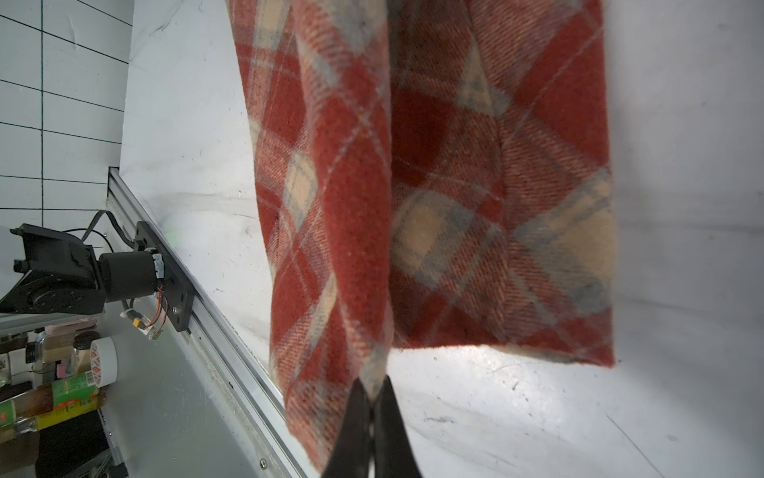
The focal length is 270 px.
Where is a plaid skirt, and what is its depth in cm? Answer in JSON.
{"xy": [434, 186], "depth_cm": 12.5}
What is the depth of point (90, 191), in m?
0.544
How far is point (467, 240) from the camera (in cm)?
12.1
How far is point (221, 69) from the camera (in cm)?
30.1
